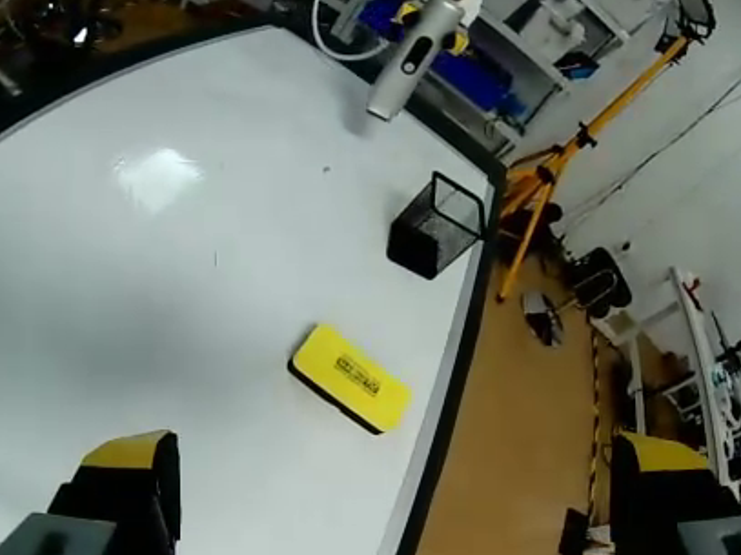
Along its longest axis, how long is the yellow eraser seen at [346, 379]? Estimated 11.4 centimetres.
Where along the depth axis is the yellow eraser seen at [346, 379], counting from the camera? Maybe 32.6 centimetres.
